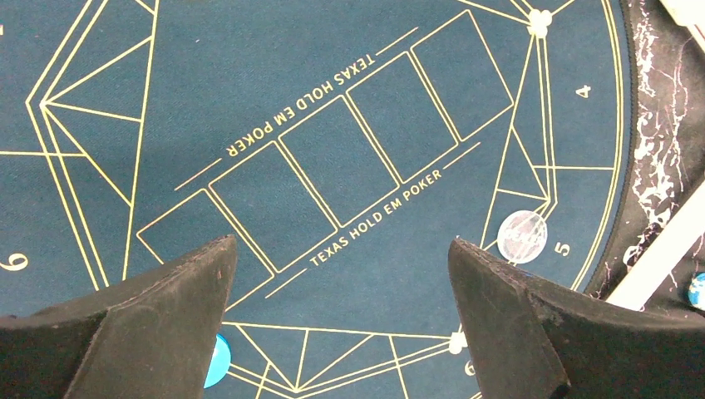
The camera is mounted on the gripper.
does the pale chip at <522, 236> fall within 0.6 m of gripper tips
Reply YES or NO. YES
